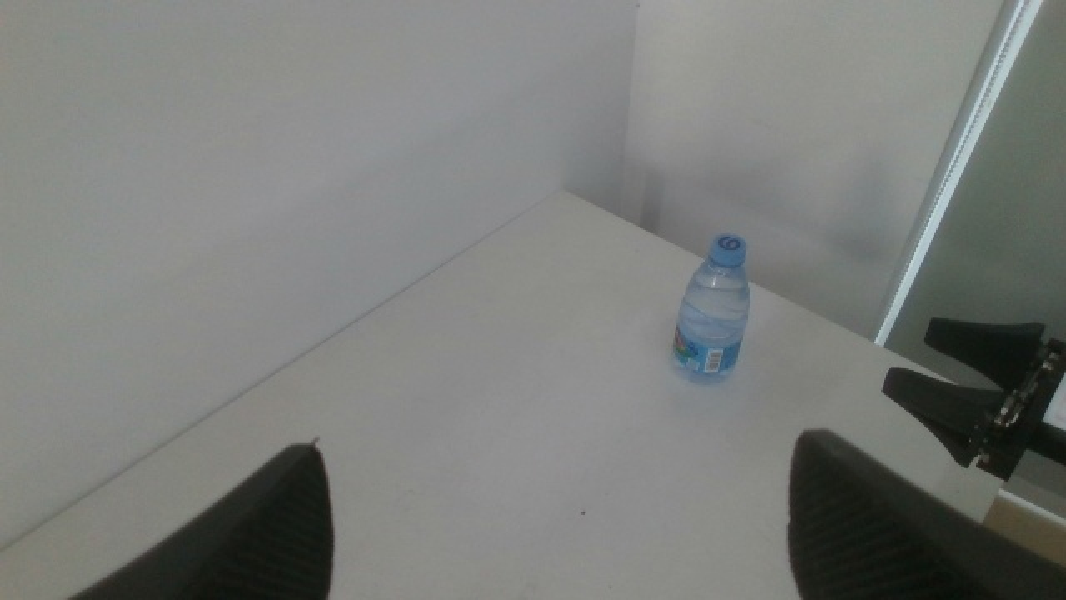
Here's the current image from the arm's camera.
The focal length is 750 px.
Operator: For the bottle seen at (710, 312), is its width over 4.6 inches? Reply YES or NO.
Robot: NO
